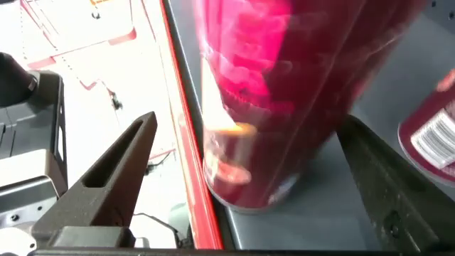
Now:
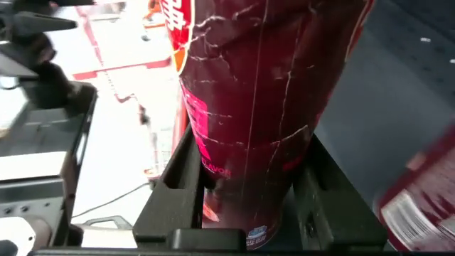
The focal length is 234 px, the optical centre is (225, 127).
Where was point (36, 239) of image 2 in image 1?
[37, 244]
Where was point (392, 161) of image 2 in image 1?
[401, 91]
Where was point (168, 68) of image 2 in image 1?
[135, 41]
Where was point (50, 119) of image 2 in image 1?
[14, 117]
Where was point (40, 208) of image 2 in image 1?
[32, 213]
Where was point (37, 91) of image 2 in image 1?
out of view
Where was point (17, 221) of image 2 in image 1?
[13, 232]
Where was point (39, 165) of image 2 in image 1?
[18, 169]
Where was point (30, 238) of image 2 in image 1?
[31, 245]
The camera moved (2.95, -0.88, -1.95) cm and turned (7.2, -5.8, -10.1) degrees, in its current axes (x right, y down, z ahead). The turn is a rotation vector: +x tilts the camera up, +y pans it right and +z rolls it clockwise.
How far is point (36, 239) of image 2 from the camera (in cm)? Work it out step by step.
In image 1: (37, 244)
Lens distortion: small
Corrected for the turn = (37, 244) rotated by (-7.2, 5.8, 10.1) degrees = (44, 239)
Disparity in x = 44 − 36 = 8 px, too small to triangulate
Estimated depth ≈ 34.1 cm
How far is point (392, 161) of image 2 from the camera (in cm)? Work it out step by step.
In image 1: (401, 91)
Lens distortion: small
Corrected for the turn = (401, 91) rotated by (-7.2, 5.8, 10.1) degrees = (442, 155)
Disparity in x = 442 − 392 = 50 px
Pixels from centre = 442 − 225 = 217 px
Depth = (focal length × move right − pixels from centre × move ahead) / disparity = (234 × 2.95 − 217 × (-1.95)) / 50 = (690.3 − (-423.15)) / 50 = 1113.45 / 50 = 22.3 cm
